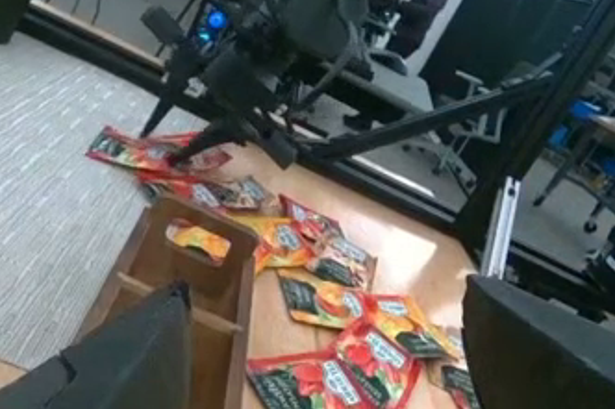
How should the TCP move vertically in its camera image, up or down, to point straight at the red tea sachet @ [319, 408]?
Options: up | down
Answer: down
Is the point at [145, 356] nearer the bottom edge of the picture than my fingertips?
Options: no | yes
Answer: yes
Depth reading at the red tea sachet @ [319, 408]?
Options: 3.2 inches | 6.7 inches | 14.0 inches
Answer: 14.0 inches
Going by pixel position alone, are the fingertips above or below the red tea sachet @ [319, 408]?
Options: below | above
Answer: above
